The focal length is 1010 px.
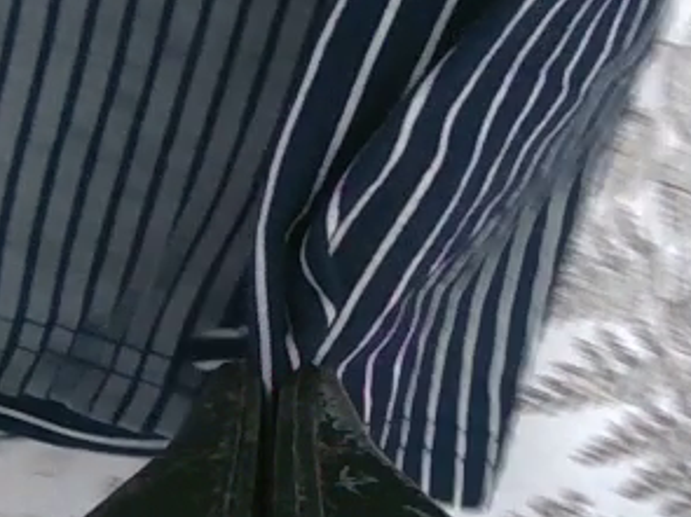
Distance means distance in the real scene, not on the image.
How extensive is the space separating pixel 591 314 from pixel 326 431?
9.8cm

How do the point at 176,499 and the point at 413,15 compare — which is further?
the point at 413,15

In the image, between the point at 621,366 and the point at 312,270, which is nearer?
the point at 312,270

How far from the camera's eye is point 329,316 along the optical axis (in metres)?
0.172

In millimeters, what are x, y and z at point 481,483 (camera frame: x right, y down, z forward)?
(27, 45, 204)

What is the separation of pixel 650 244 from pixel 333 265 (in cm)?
6.0

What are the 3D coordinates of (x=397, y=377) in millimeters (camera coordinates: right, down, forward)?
(9, 22, 185)

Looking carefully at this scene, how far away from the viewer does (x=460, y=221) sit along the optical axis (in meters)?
0.175

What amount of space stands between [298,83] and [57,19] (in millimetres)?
48

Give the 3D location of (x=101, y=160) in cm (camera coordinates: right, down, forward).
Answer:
(-4.7, -1.9, 19.3)

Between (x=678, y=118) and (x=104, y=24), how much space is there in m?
0.105

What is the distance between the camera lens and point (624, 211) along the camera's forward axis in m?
0.186

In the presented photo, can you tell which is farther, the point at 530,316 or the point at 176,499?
the point at 530,316

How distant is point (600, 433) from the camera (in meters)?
0.201

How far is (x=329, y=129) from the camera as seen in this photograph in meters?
0.173

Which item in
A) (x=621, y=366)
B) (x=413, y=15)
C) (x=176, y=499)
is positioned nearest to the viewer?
(x=176, y=499)

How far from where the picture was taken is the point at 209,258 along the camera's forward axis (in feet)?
0.646

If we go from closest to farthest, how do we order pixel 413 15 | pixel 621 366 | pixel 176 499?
pixel 176 499 < pixel 413 15 < pixel 621 366

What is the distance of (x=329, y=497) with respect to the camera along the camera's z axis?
90mm

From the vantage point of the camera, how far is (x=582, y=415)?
0.201 meters

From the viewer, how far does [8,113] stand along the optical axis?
19.3 cm

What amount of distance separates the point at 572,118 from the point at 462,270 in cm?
3.2

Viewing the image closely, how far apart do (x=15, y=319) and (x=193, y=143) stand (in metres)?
0.055
